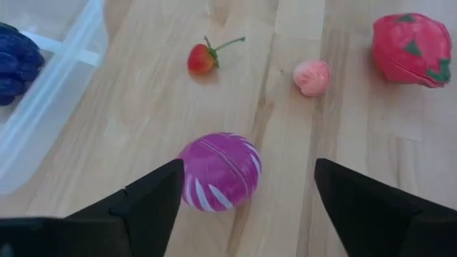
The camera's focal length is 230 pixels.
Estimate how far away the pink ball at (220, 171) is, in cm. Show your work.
True size ≈ 4.6 cm
Endpoints: (216, 132), (224, 210)
Size in the image = sqrt((224 - 216)^2 + (210 - 132)^2) = 78 px
Depth = focal length * true size / size in the image = 230 * 4.6 / 78 = 13.6 cm
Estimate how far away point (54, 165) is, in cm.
17.0
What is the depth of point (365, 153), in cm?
18.3
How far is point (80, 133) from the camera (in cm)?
17.9
